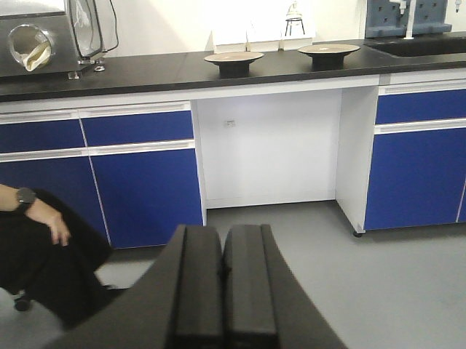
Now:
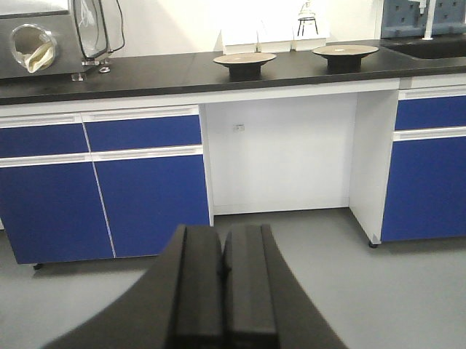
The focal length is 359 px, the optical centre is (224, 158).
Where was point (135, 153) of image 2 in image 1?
[130, 147]
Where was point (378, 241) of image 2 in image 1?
[363, 230]
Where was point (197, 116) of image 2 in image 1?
[189, 112]
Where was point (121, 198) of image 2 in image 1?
[117, 191]
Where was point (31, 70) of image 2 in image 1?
[29, 68]
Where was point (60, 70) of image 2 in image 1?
[56, 68]
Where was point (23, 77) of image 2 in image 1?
[21, 75]
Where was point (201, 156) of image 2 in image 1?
[193, 150]
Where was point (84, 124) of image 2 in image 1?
[80, 120]
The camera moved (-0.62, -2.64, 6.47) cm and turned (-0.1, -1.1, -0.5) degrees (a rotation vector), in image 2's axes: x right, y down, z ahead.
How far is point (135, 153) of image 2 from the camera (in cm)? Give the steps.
Same point in image 1: (130, 147)
Lens distortion: small
Without the rotation = (130, 147) rotated by (0.1, 1.1, 0.5) degrees = (137, 146)
Shift in y = 146 - 153 = -7 px, too small to triangulate
Depth by eye: about 126.6 cm
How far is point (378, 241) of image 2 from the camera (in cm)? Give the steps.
Same point in image 1: (363, 230)
Lens distortion: small
Without the rotation = (363, 230) rotated by (0.1, 1.1, 0.5) degrees = (370, 231)
Shift in y = 231 - 241 = -10 px
Pixels from centre = 231 - 158 = 73 px
Depth = (focal length * move down - pixels from centre * move ahead) / shift = (359 * (-2.64) - 73 * 6.47) / (-10) = (-947.76 - 472.31) / (-10) = -1420.07 / (-10) = 142.0 cm
